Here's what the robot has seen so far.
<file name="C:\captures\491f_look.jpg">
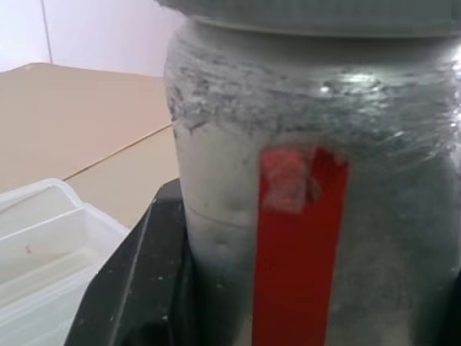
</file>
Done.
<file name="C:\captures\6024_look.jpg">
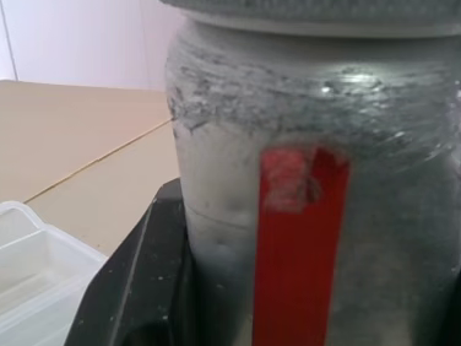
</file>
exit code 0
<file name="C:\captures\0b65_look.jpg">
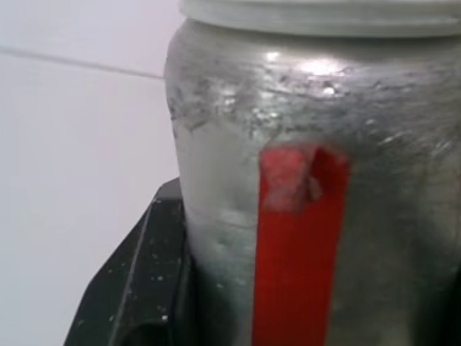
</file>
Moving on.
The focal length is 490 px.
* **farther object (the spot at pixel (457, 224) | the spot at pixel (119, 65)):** the spot at pixel (119, 65)
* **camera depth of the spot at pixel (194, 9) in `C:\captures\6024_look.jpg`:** 0.057 metres
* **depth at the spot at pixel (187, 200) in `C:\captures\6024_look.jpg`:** 0.067 metres
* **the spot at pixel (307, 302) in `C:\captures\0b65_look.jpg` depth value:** 0.060 metres
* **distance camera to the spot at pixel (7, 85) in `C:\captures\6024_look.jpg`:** 0.827 metres
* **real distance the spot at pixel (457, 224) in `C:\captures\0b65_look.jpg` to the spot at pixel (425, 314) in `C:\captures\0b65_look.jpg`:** 0.013 metres
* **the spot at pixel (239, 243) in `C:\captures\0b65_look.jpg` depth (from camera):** 0.061 metres
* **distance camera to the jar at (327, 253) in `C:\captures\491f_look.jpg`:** 0.058 metres
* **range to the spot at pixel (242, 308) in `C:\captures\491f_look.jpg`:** 0.065 metres
